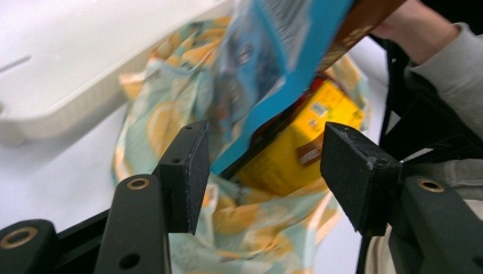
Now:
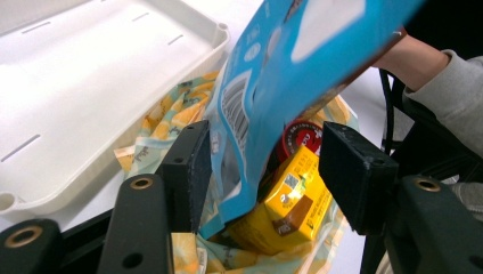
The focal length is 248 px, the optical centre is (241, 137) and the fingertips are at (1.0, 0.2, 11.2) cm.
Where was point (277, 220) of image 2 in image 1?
[303, 146]
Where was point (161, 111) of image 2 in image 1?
[169, 48]
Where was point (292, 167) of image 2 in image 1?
[318, 96]
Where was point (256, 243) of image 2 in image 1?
[271, 183]
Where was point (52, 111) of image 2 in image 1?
[46, 34]
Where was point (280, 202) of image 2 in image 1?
[308, 126]
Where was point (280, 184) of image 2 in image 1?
[307, 110]
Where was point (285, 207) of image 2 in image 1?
[314, 130]
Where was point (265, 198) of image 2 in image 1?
[292, 121]
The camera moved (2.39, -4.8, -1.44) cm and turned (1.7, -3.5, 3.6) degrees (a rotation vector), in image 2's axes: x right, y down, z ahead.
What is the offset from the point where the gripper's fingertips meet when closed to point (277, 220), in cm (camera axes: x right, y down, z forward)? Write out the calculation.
Match in image 1: (303, 146)
Lens distortion: small
With the camera's turn undone = (303, 146) rotated by (-1.7, 3.5, -3.6) degrees = (320, 149)
Parallax in y = 149 - 220 = -71 px
Pixels from centre = 149 - 137 = 12 px
Depth = (focal length * move down - pixels from centre * move ahead) / parallax = (248 * (-4.8) - 12 * (-1.44)) / (-71) = (-1190.4 - (-17.28)) / (-71) = -1173.12 / (-71) = 16.5 cm
Right of the camera = (x - centre x) * depth / focal length = (277 - 241) * 16.5 / 248 = 2.4 cm
Down from the camera = (y - centre y) * depth / focal length = (220 - 137) * 16.5 / 248 = 5.5 cm
From the fingertips = (right, down, depth) - fingertips = (2.4, 5.5, 16.5) - (1.0, 0.2, 11.2) = (1.4, 5.3, 5.3) cm
Between the fingers? no
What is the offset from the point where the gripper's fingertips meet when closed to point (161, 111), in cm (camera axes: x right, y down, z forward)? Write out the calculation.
Match in image 1: (169, 48)
Lens distortion: small
With the camera's turn undone = (169, 48) rotated by (-1.7, 3.5, -3.6) degrees = (181, 62)
Parallax in y = 62 - 111 = -49 px
Pixels from centre = 62 - 137 = -75 px
Depth = (focal length * move down - pixels from centre * move ahead) / parallax = (248 * (-4.8) - (-75) * (-1.44)) / (-49) = (-1190.4 - 108) / (-49) = -1298.4 / (-49) = 26.5 cm
Right of the camera = (x - centre x) * depth / focal length = (161 - 241) * 26.5 / 248 = -8.5 cm
Down from the camera = (y - centre y) * depth / focal length = (111 - 137) * 26.5 / 248 = -2.8 cm
From the fingertips = (right, down, depth) - fingertips = (-8.5, -2.8, 26.5) - (1.0, 0.2, 11.2) = (-9.5, -3.0, 15.3) cm
Between the fingers? no
